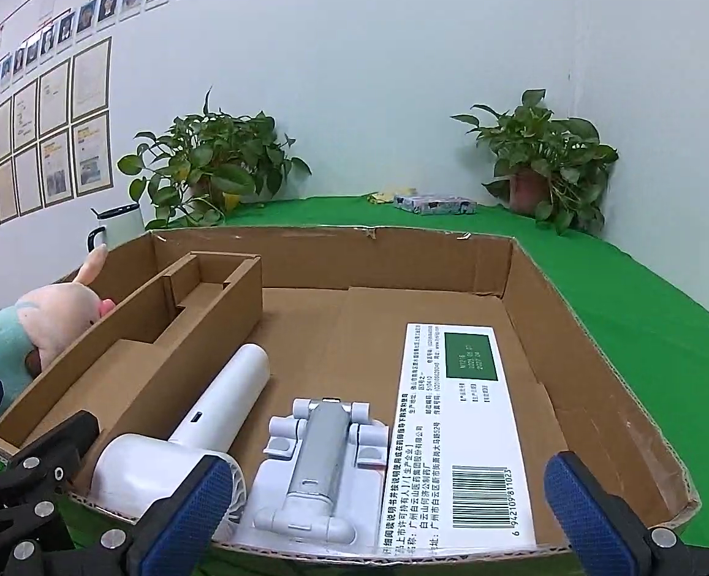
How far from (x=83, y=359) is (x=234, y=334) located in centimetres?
11.6

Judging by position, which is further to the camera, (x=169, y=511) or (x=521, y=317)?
(x=521, y=317)

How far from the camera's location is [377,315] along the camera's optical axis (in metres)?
0.330

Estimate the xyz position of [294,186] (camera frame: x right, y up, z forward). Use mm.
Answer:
(-190, 322, 1161)

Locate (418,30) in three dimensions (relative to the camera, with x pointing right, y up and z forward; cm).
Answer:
(16.7, 78.3, 93.7)

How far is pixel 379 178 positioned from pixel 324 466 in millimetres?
1053

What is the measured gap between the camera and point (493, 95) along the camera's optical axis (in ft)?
3.177

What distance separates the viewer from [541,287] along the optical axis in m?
0.263

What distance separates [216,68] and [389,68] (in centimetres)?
57.2

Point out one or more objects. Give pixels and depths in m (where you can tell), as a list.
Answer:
- folding stand [319,462]: 0.152 m
- white carton [465,431]: 0.189 m
- white mug [117,223]: 0.523 m
- hair dryer [190,448]
- plush toy [12,344]

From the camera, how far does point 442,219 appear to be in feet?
2.676

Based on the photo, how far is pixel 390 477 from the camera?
0.161m

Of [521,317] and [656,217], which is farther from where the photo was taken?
[656,217]

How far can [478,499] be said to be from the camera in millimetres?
144

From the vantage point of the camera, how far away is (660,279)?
1.717 ft

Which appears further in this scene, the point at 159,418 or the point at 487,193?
the point at 487,193

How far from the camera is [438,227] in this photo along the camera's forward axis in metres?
0.735

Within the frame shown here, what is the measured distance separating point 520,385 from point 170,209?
96.3 centimetres
